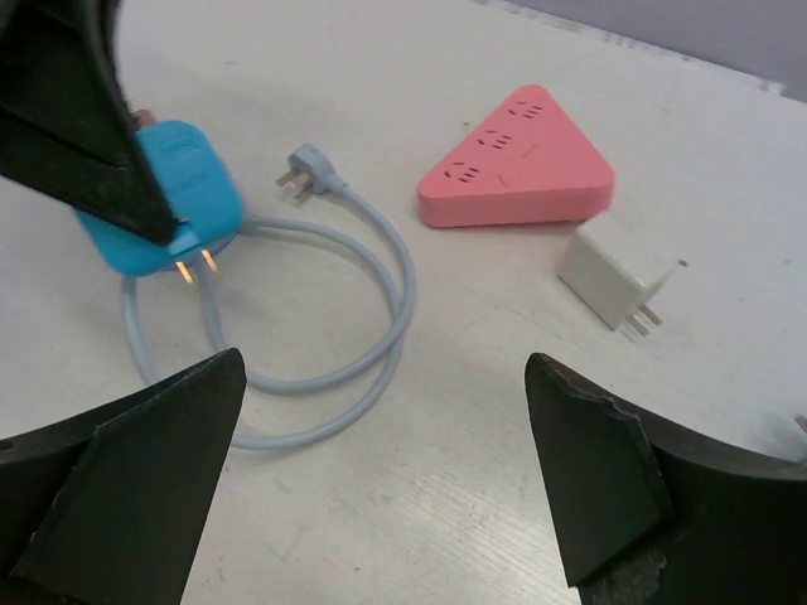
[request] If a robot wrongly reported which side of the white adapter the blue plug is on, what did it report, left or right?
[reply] right
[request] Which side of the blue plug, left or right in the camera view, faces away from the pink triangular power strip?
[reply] left
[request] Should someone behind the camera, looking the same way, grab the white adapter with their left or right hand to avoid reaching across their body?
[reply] right
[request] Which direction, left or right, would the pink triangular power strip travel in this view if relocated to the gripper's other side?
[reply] left
